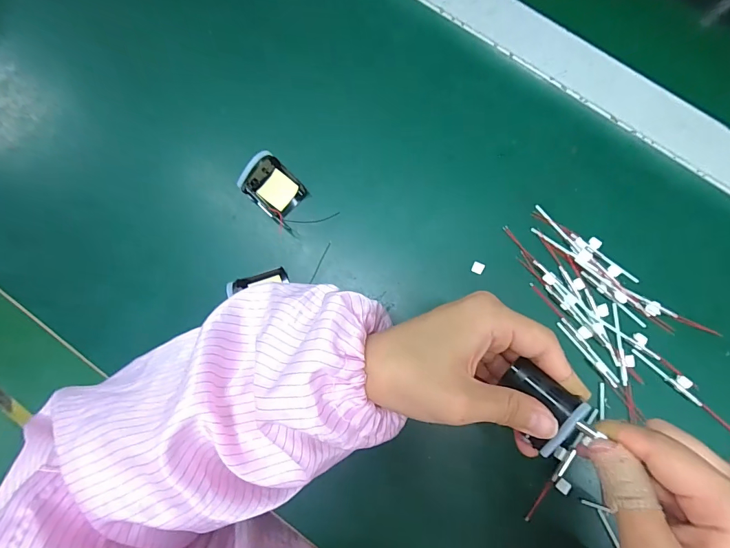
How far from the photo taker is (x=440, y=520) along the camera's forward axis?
297mm

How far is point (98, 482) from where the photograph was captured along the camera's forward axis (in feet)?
0.648

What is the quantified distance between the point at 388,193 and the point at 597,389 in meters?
0.218

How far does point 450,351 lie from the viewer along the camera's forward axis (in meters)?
0.187

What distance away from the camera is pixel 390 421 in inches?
8.74

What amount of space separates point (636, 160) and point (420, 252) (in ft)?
0.615

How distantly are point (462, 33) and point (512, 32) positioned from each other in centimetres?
4.4

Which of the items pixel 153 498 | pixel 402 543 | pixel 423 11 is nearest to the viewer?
pixel 153 498

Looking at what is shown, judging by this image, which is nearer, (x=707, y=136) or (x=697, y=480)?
(x=697, y=480)

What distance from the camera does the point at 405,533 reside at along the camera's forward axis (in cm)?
29.3

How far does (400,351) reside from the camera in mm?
194

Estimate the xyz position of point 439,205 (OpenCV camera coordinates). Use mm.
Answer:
(61, -55, 316)

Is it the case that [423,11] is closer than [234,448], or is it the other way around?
[234,448]

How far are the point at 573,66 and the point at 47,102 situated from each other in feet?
1.500

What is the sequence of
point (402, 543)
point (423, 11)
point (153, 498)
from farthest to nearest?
point (423, 11)
point (402, 543)
point (153, 498)

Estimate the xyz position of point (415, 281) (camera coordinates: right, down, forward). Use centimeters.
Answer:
(4.0, 0.7, 30.2)

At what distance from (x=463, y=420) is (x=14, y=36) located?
0.474 metres

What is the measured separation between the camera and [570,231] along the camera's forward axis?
0.298m

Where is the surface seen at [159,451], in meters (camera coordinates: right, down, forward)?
(-0.101, 0.088, 0.190)

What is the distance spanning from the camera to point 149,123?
1.642 feet

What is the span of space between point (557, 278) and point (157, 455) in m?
0.282

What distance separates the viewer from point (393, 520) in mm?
295

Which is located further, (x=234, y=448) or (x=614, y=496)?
(x=234, y=448)
